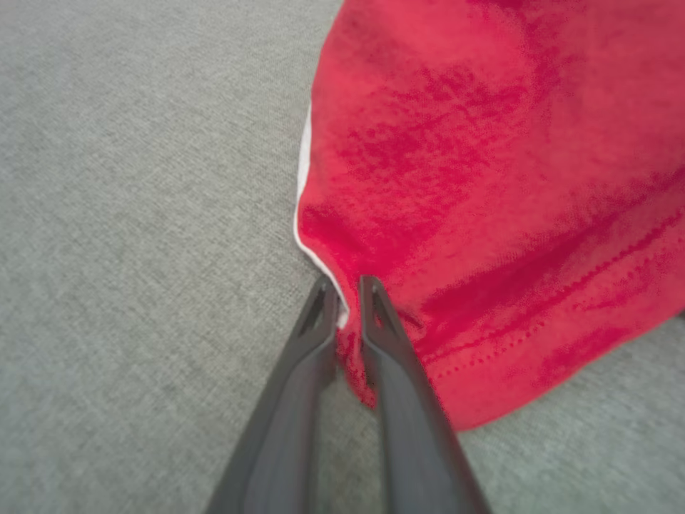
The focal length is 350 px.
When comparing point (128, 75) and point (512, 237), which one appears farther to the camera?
point (128, 75)

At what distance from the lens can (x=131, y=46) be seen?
176 mm

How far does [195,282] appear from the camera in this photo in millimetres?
103

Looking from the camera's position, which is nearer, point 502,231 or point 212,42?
point 502,231

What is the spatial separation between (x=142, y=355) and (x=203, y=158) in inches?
2.86

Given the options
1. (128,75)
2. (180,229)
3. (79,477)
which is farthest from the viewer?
(128,75)

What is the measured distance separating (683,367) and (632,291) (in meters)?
0.022

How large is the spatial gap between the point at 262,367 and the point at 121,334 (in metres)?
0.042

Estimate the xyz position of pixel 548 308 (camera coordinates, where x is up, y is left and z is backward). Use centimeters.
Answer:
(-1.3, -5.3, -9.1)

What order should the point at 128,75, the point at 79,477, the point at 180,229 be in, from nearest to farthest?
1. the point at 79,477
2. the point at 180,229
3. the point at 128,75

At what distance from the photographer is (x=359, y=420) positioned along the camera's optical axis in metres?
0.083

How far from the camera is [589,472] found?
76mm

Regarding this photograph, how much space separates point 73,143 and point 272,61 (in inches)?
3.66

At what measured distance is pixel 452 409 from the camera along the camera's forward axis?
0.081 meters

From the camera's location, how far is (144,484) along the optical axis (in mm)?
78

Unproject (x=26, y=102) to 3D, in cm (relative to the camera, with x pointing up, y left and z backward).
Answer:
(7.2, 14.7, -15.3)

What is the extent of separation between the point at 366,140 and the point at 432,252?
3.6 centimetres

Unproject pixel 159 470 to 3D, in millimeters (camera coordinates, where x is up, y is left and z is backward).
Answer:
(-50, 42, -79)

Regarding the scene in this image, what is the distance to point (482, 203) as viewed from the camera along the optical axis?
9.4 centimetres

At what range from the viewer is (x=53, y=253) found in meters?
0.111

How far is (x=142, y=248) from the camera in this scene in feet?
0.360

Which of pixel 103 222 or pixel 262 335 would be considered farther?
pixel 103 222

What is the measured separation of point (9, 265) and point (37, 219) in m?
0.018
